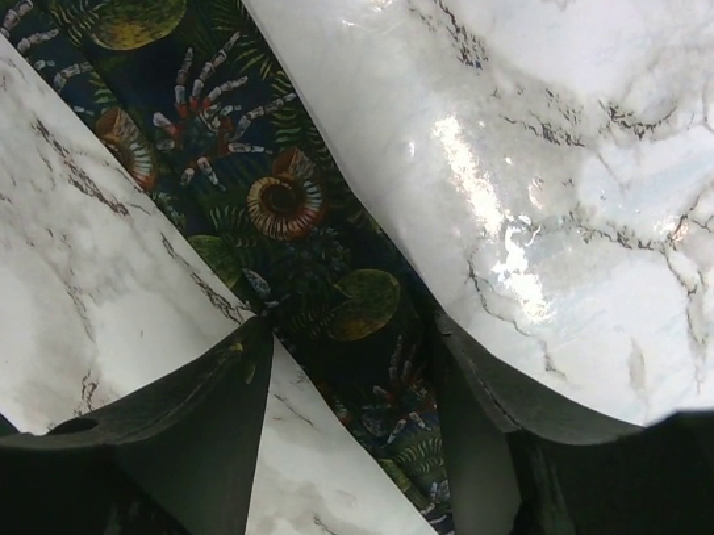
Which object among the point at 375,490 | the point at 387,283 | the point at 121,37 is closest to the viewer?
the point at 121,37

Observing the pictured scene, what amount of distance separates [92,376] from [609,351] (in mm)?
162

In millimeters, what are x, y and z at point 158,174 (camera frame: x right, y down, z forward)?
(-50, -23, 130)

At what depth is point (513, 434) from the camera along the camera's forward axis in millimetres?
68

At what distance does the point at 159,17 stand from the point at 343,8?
0.042 meters

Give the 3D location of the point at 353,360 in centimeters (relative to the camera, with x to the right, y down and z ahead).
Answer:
(-0.1, 2.6, 14.7)

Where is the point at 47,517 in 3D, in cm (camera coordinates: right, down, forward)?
(-3.1, 2.5, 5.3)

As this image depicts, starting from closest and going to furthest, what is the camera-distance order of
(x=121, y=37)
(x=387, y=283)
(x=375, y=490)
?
1. (x=121, y=37)
2. (x=387, y=283)
3. (x=375, y=490)

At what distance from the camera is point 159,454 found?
7.1 cm

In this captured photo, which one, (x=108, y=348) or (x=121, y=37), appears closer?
(x=121, y=37)

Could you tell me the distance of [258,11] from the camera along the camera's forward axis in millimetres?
123

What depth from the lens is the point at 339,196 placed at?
13.3cm

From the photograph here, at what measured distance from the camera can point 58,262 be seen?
0.471 feet

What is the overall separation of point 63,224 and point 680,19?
6.71 inches

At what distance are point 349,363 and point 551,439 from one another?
0.297ft

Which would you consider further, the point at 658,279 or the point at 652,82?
the point at 658,279

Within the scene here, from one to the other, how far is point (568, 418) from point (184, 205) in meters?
0.103

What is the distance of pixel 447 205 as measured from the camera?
0.143m

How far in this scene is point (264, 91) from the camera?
12.4 cm

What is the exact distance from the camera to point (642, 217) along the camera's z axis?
0.148 m

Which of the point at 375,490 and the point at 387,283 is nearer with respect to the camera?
the point at 387,283

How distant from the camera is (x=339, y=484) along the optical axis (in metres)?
0.179

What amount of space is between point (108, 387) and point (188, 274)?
4.7cm
